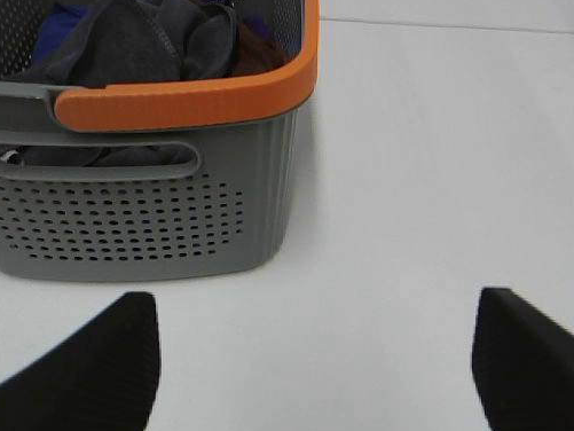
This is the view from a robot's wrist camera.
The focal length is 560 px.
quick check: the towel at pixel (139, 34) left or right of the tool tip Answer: left
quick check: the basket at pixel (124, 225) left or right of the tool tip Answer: left
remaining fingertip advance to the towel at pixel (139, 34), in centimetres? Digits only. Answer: 35.5
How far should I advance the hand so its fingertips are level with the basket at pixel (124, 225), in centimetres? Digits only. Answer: 24.3
